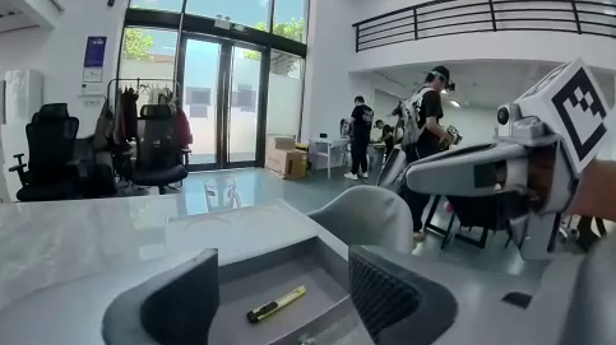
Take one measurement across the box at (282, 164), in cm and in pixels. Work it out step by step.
Real span ≈ 74.3 cm
Opposite edges: (265, 164), (305, 164)
Span in the image = 305 − 265 = 40 px
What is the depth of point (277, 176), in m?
3.302
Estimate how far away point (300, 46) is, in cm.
381.5
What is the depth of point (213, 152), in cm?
333.2
